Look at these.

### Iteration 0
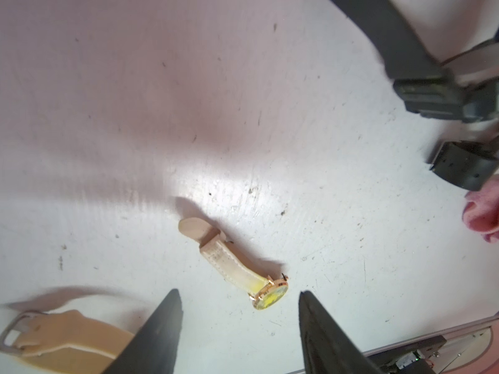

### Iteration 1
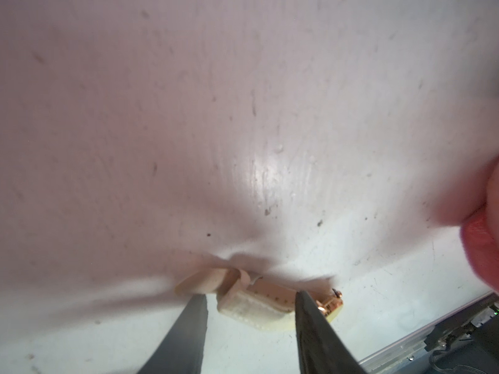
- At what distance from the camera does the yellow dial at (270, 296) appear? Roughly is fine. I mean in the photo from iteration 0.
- I'd say 17cm.
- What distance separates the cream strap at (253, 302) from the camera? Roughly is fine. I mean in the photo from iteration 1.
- 9cm from the camera.
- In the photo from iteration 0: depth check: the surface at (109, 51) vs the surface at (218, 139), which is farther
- The surface at (218, 139) is the more distant one.
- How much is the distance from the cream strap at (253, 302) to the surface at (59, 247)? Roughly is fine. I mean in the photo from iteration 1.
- 7cm or so.
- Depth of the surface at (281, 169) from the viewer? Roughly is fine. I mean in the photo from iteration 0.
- 13cm or so.
